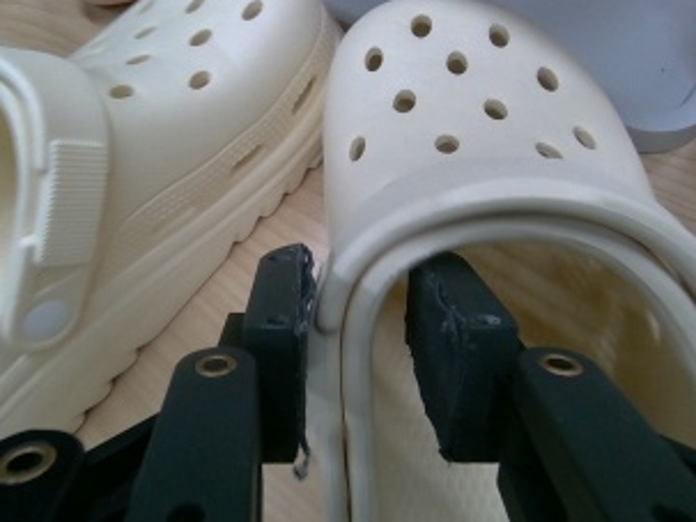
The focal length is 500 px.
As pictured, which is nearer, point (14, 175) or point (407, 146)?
point (407, 146)

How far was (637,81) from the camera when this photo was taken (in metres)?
0.202

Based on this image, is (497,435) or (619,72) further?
(619,72)

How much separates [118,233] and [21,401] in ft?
0.217

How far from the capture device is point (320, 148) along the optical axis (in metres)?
0.221

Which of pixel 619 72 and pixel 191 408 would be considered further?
pixel 619 72

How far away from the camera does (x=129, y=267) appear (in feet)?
0.567

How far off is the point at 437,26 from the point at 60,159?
120mm

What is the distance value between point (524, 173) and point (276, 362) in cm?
5.3

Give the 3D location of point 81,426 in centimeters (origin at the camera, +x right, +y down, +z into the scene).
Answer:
(-10.7, 6.6, 19.2)

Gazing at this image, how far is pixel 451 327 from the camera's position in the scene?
0.081 metres

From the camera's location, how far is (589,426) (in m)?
0.062

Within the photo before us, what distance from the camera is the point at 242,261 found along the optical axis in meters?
0.212

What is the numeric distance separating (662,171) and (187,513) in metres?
0.209

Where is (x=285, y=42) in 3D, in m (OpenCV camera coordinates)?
(-0.023, -0.081, 0.184)

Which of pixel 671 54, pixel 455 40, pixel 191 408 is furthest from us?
pixel 671 54

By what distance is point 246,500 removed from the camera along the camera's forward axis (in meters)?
0.050

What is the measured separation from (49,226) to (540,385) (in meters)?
0.131

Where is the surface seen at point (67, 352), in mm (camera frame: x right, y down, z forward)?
(-98, 32, 167)

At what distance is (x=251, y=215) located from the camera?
0.682 ft

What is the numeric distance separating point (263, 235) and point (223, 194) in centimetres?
3.0

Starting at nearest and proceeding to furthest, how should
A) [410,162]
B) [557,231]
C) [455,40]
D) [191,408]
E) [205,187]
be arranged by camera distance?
[191,408], [557,231], [410,162], [455,40], [205,187]

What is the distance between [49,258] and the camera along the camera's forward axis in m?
0.138
